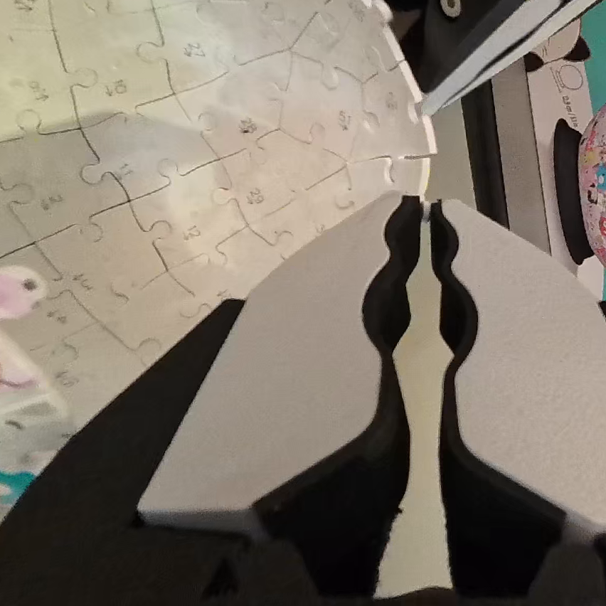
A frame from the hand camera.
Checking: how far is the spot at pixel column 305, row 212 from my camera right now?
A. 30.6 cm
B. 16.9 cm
B

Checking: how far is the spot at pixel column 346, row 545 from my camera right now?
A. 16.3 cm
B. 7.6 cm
B

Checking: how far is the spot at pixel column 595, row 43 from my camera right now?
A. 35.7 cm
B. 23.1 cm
B

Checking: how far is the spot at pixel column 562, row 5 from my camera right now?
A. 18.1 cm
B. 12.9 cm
B

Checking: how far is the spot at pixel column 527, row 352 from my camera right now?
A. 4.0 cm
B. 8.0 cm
B

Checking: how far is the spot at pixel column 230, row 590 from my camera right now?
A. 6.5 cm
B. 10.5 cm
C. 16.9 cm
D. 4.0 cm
A

